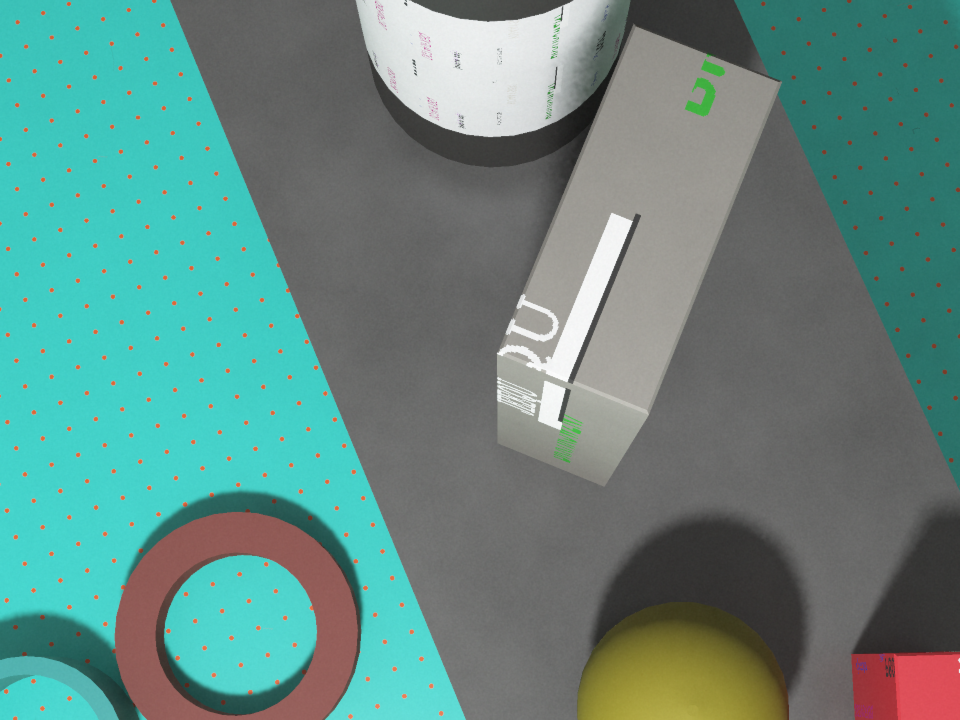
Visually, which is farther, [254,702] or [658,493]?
[254,702]

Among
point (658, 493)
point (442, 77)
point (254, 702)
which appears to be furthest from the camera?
point (254, 702)

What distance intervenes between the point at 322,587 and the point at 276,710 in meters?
0.061

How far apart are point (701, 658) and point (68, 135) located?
0.513 metres

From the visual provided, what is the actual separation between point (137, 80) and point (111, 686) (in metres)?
0.302

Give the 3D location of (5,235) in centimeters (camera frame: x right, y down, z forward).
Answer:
(-23.6, -6.2, 95.6)

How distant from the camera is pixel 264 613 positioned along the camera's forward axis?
0.926 metres

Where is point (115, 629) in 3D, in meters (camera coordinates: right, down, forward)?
(-0.171, 0.127, 0.902)

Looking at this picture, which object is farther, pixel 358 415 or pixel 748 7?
pixel 748 7

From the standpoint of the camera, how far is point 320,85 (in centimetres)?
67.4

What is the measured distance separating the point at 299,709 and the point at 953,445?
1.116 feet

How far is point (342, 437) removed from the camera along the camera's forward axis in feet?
3.081

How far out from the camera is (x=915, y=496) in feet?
2.132

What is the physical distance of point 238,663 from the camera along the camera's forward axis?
923mm

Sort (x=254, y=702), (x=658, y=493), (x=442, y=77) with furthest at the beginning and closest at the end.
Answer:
(x=254, y=702)
(x=658, y=493)
(x=442, y=77)

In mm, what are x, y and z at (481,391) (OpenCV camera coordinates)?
(1, 11, 657)

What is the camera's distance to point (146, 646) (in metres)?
0.901

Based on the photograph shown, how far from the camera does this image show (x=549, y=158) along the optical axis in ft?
2.196

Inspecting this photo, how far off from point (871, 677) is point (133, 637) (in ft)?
1.351

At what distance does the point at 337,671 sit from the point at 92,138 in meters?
0.294

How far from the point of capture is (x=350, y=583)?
36.54 inches

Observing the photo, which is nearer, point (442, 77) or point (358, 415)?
point (442, 77)

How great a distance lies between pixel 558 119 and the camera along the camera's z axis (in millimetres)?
629
